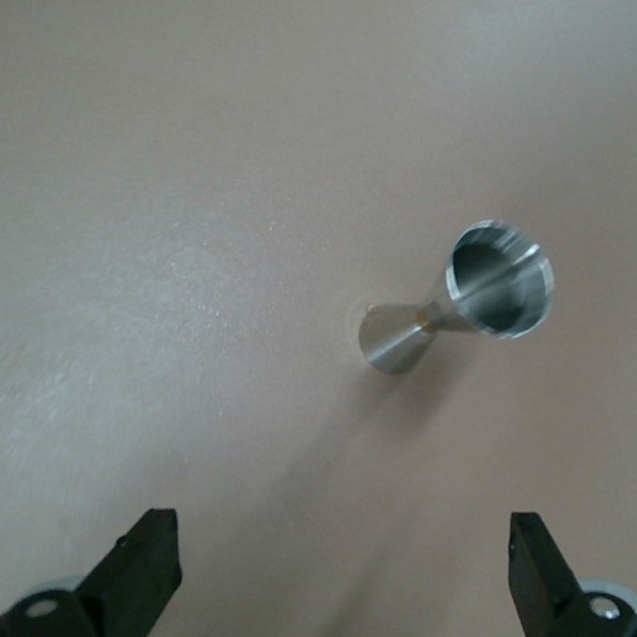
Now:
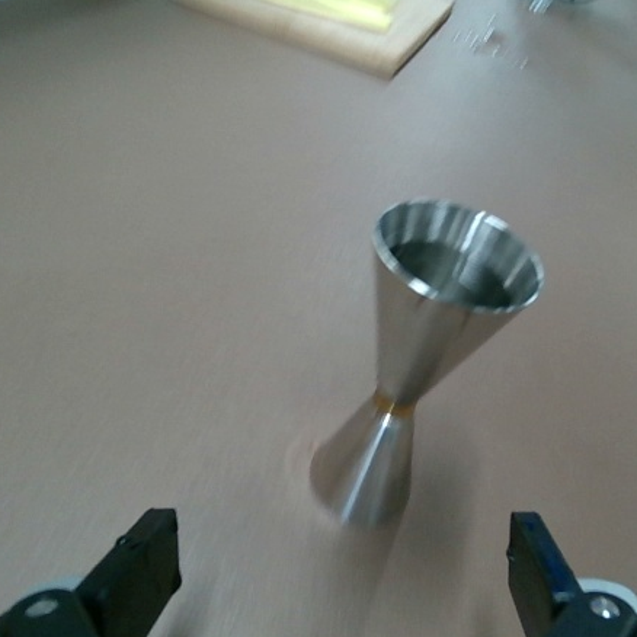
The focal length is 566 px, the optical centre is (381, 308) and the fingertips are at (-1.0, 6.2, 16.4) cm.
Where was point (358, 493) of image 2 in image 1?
[384, 353]
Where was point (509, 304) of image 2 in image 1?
[514, 327]
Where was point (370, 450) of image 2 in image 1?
[401, 336]
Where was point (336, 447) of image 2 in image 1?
[382, 321]
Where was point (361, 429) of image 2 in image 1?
[401, 321]
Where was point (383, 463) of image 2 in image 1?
[407, 346]
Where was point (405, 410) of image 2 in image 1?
[432, 330]
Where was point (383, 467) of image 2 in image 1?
[406, 348]
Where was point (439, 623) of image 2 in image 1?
[403, 444]
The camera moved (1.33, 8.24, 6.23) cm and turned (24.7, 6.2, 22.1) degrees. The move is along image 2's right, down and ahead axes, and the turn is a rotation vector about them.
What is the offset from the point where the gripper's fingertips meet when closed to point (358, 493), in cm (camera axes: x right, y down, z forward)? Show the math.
Match in image 1: (384, 353)
Lens distortion: small
Without the rotation = (384, 353) rotated by (-24.7, -6.2, -22.1) degrees = (390, 626)
Parallax in y = 626 - 493 = 133 px
Pixels from centre = 626 - 308 = 318 px
Depth = (focal length * move down - pixels from centre * move ahead) / parallax = (566 * 8.24 - 318 * 6.23) / 133 = (4663.84 - 1981.14) / 133 = 2682.7 / 133 = 20.2 cm
Right of the camera = (x - centre x) * depth / focal length = (358 - 381) * 20.2 / 566 = -0.8 cm
Down from the camera = (y - centre y) * depth / focal length = (493 - 308) * 20.2 / 566 = 6.6 cm
From the fingertips = (right, down, depth) - fingertips = (-0.8, 6.6, 20.2) - (-1.0, 6.2, 16.4) = (0.2, 0.4, 3.8) cm
Between the fingers? no
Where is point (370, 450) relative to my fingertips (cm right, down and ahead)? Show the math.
Match in image 1: (401, 336)
Lens distortion: small
Without the rotation = (401, 336) rotated by (-24.7, -6.2, -22.1) degrees = (400, 598)
Parallax in y = 598 - 450 = 148 px
Pixels from centre = 598 - 308 = 290 px
Depth = (focal length * move down - pixels from centre * move ahead) / parallax = (566 * 8.24 - 290 * 6.23) / 148 = (4663.84 - 1806.7) / 148 = 2857.14 / 148 = 19.3 cm
Right of the camera = (x - centre x) * depth / focal length = (370 - 381) * 19.3 / 566 = -0.4 cm
Down from the camera = (y - centre y) * depth / focal length = (450 - 308) * 19.3 / 566 = 4.8 cm
From the fingertips = (right, down, depth) - fingertips = (-0.4, 4.8, 19.3) - (-1.0, 6.2, 16.4) = (0.6, -1.4, 2.9) cm
Between the fingers? no
